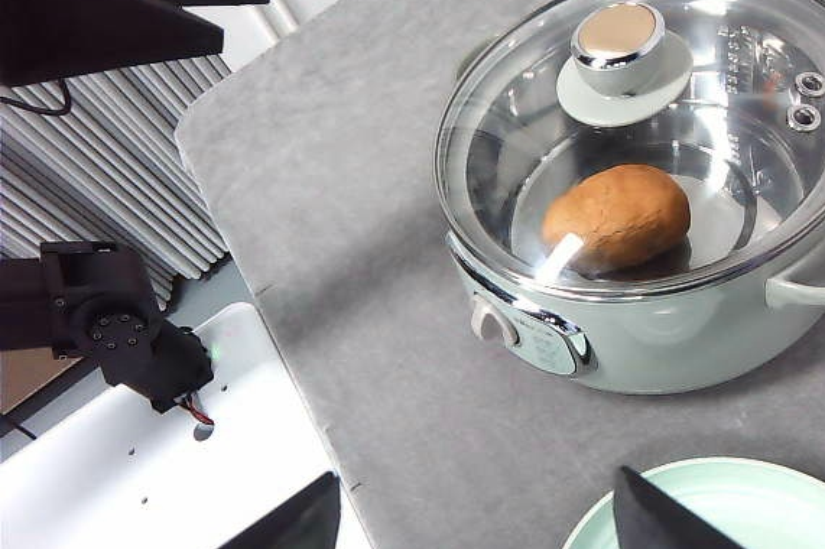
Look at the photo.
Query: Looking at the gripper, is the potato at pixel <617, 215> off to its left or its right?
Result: The potato at pixel <617, 215>? right.
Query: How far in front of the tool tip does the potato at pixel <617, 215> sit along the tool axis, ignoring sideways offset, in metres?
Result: Around 0.283 metres forward.
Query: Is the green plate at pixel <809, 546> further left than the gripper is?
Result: No.
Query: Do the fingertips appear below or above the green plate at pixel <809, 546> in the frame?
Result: In the frame, the fingertips are above the green plate at pixel <809, 546>.
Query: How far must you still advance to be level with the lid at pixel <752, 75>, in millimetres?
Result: 321 millimetres.
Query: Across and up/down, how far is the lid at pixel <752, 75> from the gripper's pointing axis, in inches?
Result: Go 6.6 inches right and 2.9 inches up.
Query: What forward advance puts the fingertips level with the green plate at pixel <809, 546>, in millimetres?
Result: That'd be 186 millimetres.
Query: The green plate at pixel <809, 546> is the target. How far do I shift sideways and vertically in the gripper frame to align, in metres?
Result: It's 0.182 metres right and 0.165 metres down.
